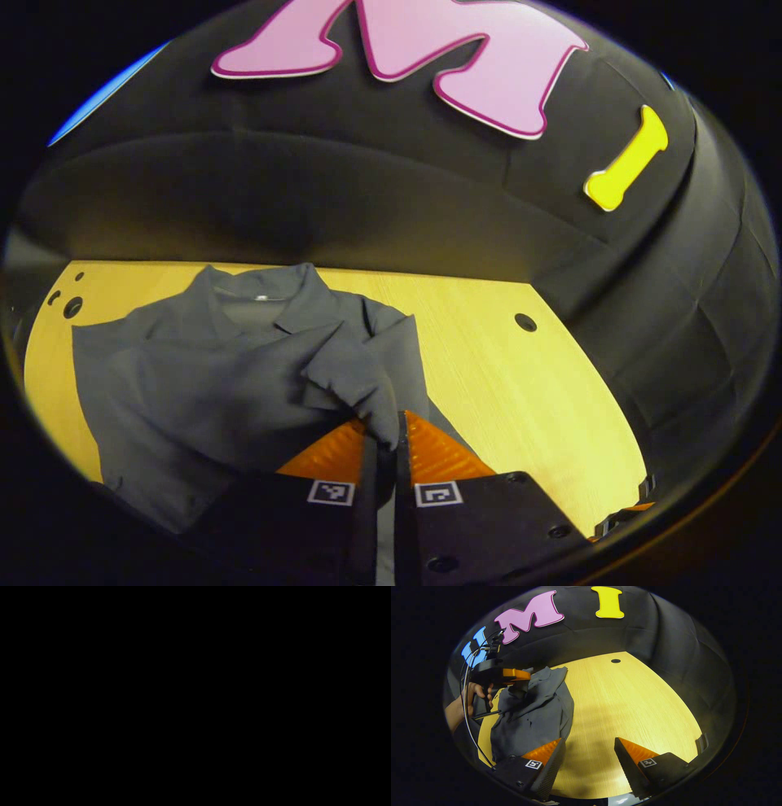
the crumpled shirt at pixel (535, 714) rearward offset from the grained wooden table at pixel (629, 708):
5 cm
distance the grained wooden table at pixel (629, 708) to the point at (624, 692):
7 cm
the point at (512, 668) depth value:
50 cm
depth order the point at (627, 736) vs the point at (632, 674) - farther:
the point at (632, 674)
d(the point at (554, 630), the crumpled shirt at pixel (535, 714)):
47 cm
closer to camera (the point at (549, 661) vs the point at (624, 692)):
the point at (624, 692)
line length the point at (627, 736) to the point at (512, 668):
75 cm
